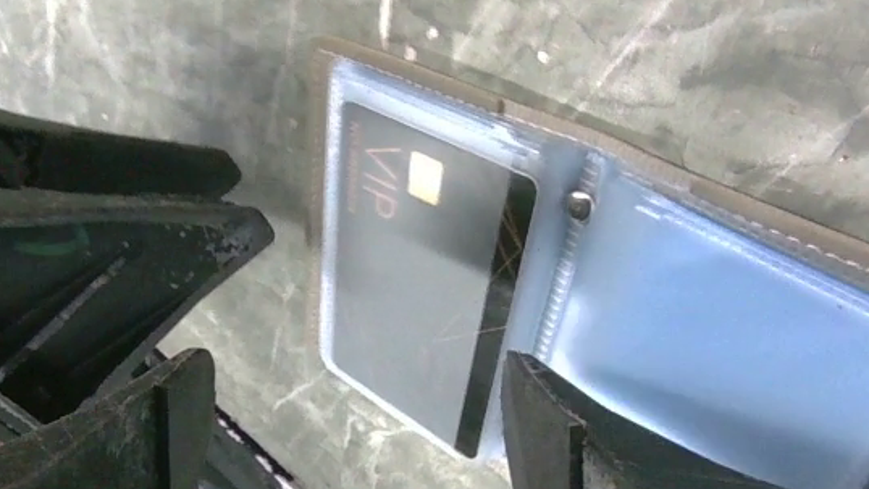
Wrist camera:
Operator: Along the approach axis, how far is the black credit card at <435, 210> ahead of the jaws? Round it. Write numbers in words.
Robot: three centimetres
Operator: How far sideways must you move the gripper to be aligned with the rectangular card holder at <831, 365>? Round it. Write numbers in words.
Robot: right: eight centimetres
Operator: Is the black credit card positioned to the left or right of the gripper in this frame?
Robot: right
